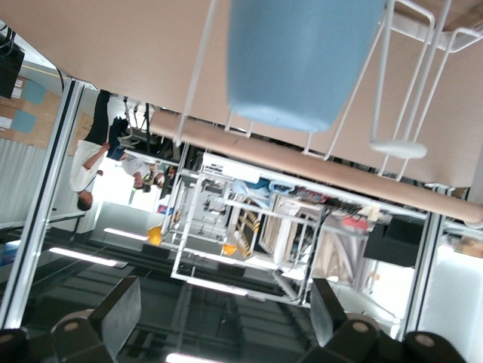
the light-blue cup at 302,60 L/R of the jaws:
Right
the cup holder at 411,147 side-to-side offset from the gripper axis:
9.2 centimeters right
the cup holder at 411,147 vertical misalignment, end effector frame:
8.2 centimeters up
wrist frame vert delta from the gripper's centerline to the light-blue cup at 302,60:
12.1 centimeters up
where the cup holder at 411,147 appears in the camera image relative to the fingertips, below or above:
Above
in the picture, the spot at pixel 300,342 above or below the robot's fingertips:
Below
